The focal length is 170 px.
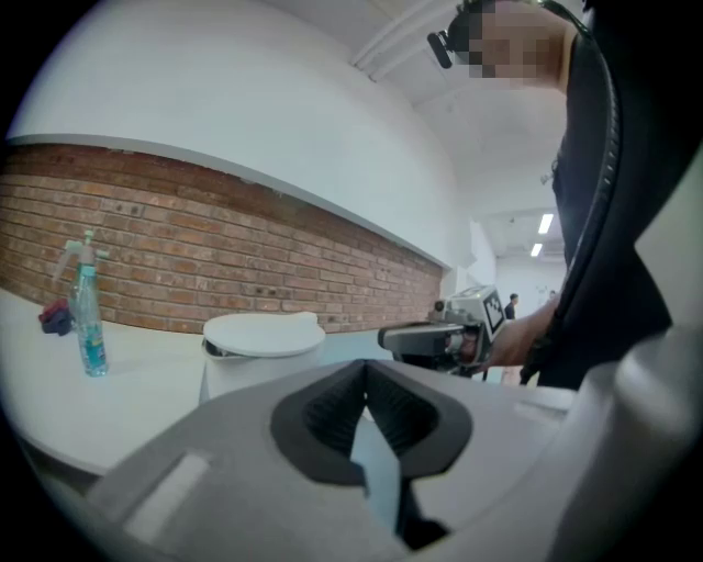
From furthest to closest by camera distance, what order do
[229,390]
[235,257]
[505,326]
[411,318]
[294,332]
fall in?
[411,318] > [235,257] > [505,326] > [294,332] > [229,390]

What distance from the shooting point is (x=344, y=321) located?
3.252 ft

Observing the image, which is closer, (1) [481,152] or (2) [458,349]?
(2) [458,349]

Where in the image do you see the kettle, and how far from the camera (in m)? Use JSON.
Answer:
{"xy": [263, 349], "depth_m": 0.114}

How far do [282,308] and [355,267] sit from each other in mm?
503

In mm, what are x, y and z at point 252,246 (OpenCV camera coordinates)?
(-458, -146, 659)

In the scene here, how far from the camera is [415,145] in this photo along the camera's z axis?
4.338 feet

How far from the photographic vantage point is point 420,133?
1402mm

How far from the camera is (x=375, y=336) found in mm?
1001

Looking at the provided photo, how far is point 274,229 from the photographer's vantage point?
0.720m

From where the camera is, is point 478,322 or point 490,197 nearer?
point 478,322

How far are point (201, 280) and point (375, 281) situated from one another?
993 mm

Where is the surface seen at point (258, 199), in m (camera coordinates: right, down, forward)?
(-0.448, -0.372, 0.662)

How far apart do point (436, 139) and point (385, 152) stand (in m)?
1.413

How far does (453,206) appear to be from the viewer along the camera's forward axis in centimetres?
187.8

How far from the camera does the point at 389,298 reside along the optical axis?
1279 mm

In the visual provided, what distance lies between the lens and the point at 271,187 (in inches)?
25.83

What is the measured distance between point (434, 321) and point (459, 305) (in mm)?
45
